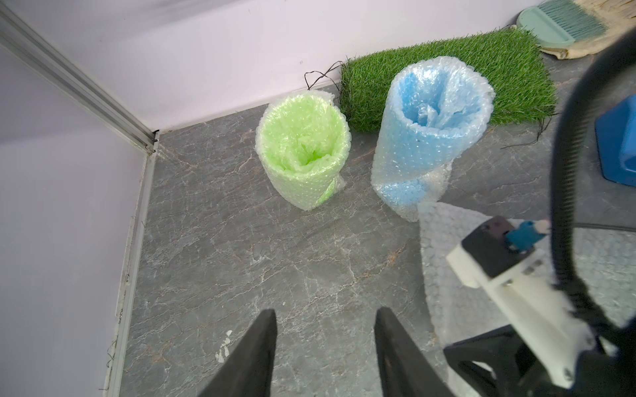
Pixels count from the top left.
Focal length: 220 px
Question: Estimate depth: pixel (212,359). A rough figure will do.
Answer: 31 centimetres

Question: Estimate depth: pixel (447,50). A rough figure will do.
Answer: 41 centimetres

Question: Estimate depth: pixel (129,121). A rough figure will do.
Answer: 49 centimetres

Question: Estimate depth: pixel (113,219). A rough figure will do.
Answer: 42 centimetres

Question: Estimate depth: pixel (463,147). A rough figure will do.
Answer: 20 centimetres

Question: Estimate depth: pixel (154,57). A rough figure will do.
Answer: 42 centimetres

